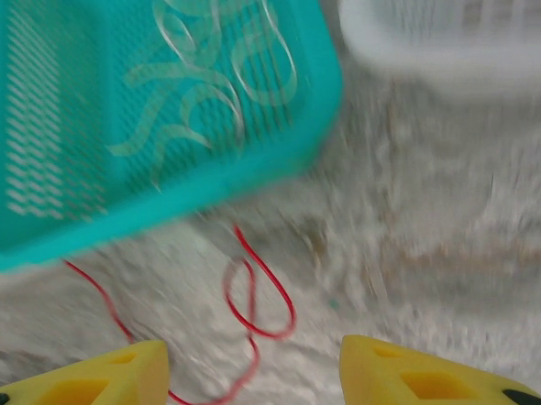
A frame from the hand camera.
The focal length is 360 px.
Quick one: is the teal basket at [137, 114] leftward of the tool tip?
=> Yes
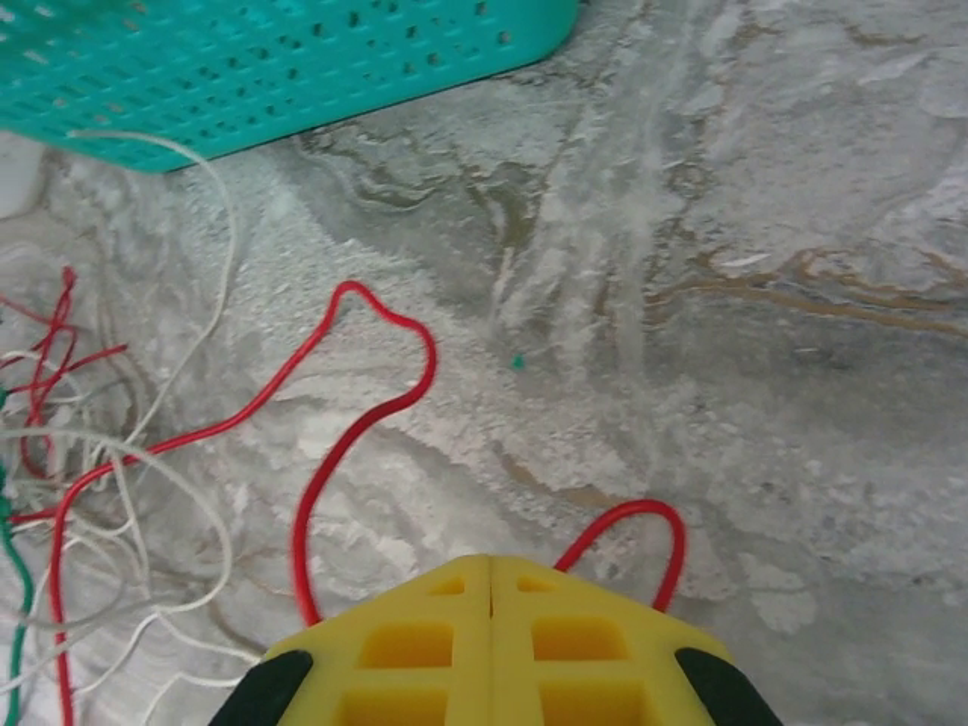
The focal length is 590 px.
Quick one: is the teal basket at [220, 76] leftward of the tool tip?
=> Yes
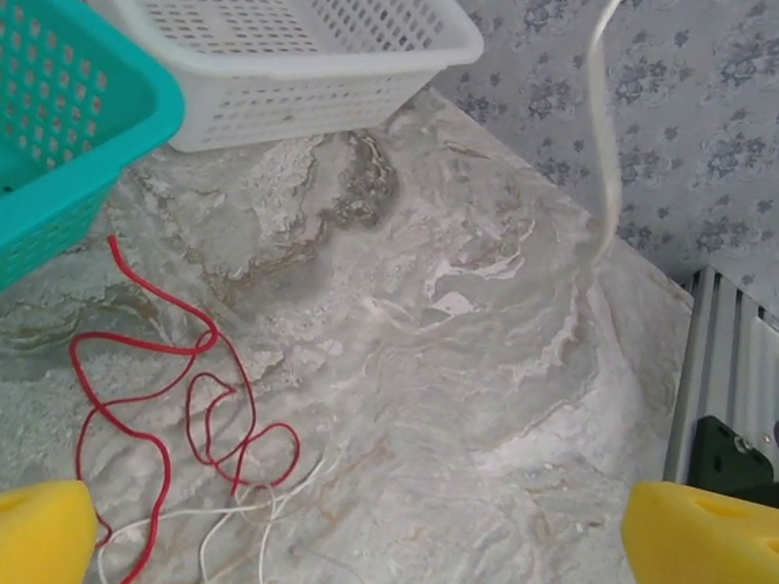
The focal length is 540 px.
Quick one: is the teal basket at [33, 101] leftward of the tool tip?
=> Yes
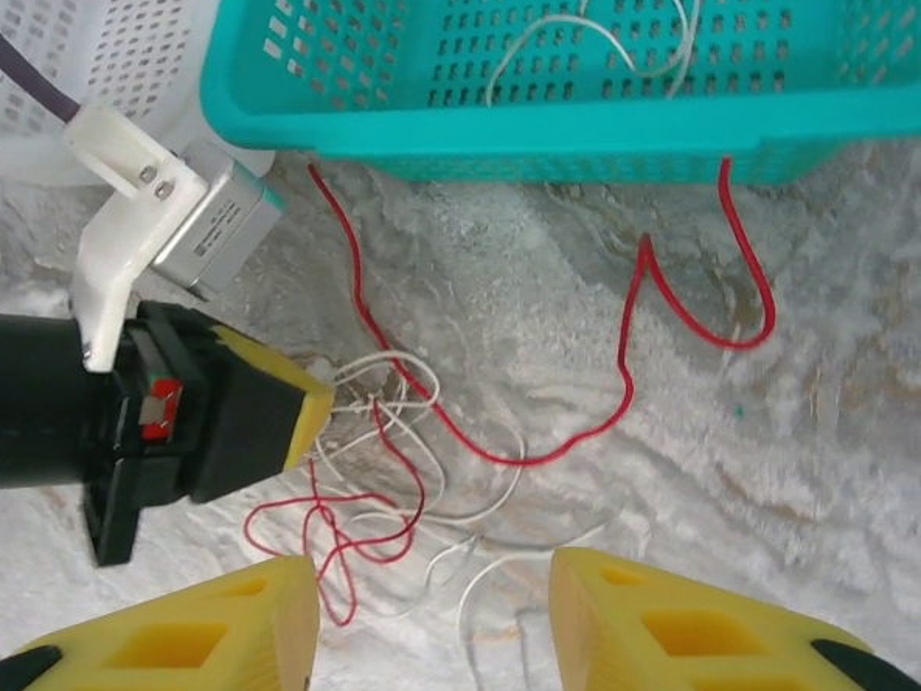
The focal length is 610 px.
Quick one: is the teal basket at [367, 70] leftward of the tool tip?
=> Yes
